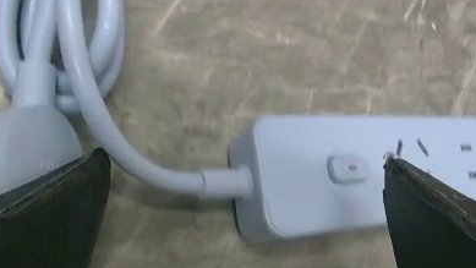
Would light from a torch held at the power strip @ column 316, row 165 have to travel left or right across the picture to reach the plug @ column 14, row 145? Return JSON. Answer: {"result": "left"}
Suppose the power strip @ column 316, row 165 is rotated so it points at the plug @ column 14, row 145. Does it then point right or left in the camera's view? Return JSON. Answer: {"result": "left"}
